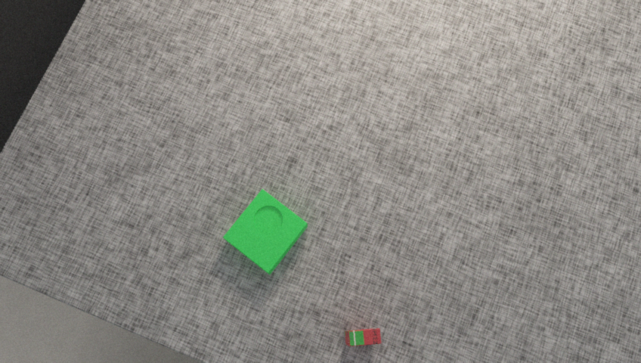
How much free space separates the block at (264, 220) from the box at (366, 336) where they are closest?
121 millimeters
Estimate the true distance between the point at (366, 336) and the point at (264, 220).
208 millimeters
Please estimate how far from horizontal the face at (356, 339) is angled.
0°
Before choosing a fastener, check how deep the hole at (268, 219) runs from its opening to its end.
3 millimeters
